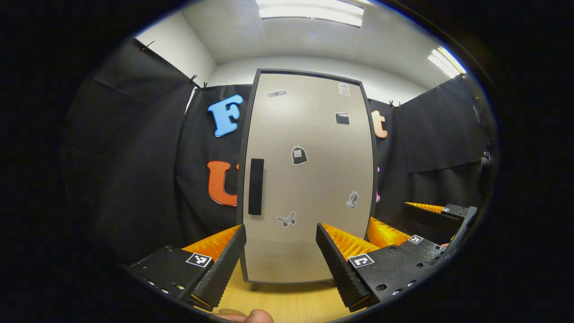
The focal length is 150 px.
How far is the black vertical handle at 255,186 away from the tall cabinet at 309,179?
Answer:
13.3 cm
Which of the tall cabinet at 309,179 and the point at 274,59 is the camera farther from?
Answer:
The point at 274,59
How far off is the point at 258,176 from whoever took this picture?
Answer:
33.1 cm
